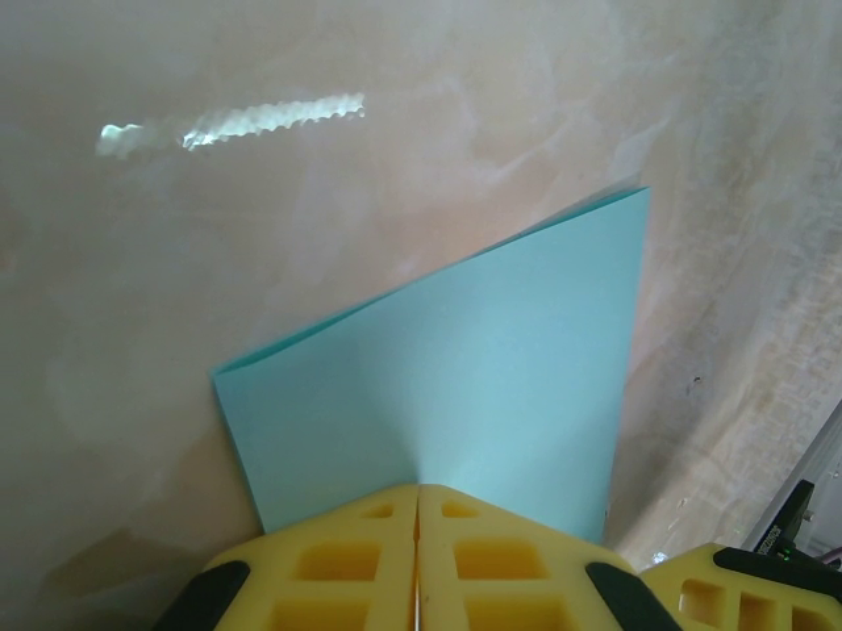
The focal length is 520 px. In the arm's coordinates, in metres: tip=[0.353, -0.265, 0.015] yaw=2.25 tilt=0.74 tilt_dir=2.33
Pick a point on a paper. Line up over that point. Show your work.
Paper: pixel (475, 377)
Spot straight below the gripper: (415, 507)
Error right in the image: about 0.013 m
Error up in the image: about 0.023 m
Image right, in the arm's axes = (cos(yaw), sin(yaw)) = (cos(2.25), sin(2.25)) = (-0.628, 0.778)
Image up, in the arm's axes = (-sin(yaw), cos(yaw)) = (-0.778, -0.628)
Move = error right * image right + error up * image up = 0.013 * (-0.628, 0.778) + 0.023 * (-0.778, -0.628) = (-0.026, -0.004) m
Goal = tip + move = (0.353, -0.265) + (-0.026, -0.004) = (0.327, -0.269) m
Length of the move = sqrt((-0.026)^2 + (-0.004)^2) = 0.026 m
Already lined up (within 0.02 m)? 0.026 >= 0.02, so no
